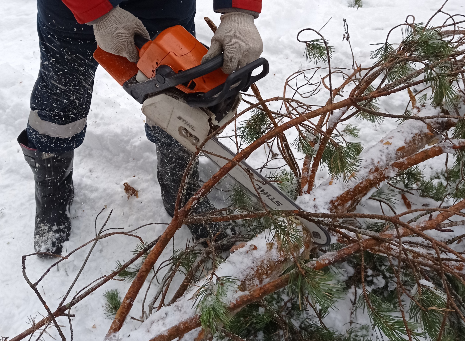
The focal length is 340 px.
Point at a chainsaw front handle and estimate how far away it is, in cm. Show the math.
Pixel: (192, 74)
Endpoints: (124, 88), (266, 74)
Size in the image = √((266 − 124)² + (88 − 74)²) = 143 px
Physical size ≈ 27.6 cm
Distance from the camera = focal length × physical size ÷ size in the image = 340 × 27.6 ÷ 143 = 65.6 cm
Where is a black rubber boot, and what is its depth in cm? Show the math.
Pixel: (50, 196)
Endpoints: (25, 131), (56, 254)
Size in the image = √((56 − 25)² + (254 − 131)²) = 127 px
Physical size ≈ 37.1 cm
Distance from the camera = focal length × physical size ÷ size in the image = 340 × 37.1 ÷ 127 = 99.3 cm
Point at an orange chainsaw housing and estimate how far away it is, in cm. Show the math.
Pixel: (164, 54)
Endpoints: (93, 56), (227, 75)
Size in the image = √((227 − 93)² + (75 − 56)²) = 135 px
Physical size ≈ 27.5 cm
Distance from the camera = focal length × physical size ÷ size in the image = 340 × 27.5 ÷ 135 = 69.3 cm
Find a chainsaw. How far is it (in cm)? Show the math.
Pixel: (196, 103)
Endpoints: (134, 38), (329, 241)
Size in the image = √((329 − 134)² + (241 − 38)²) = 281 px
Physical size ≈ 57.7 cm
Distance from the camera = focal length × physical size ÷ size in the image = 340 × 57.7 ÷ 281 = 69.8 cm
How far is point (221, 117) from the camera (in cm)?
69.7
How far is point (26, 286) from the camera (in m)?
0.936
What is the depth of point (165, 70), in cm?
66.3
